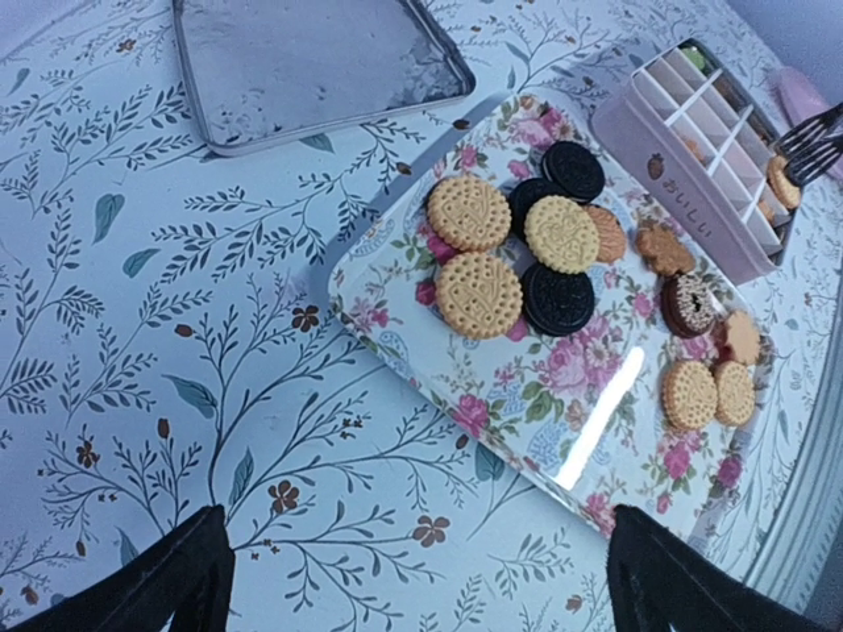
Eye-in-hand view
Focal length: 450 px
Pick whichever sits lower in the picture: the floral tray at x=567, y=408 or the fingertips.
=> The fingertips.
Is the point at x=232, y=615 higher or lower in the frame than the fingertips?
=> Lower.
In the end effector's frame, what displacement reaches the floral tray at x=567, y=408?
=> Right: 84 mm; down: 67 mm; forward: 132 mm.
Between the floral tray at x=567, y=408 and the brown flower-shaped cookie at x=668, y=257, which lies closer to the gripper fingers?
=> The floral tray.
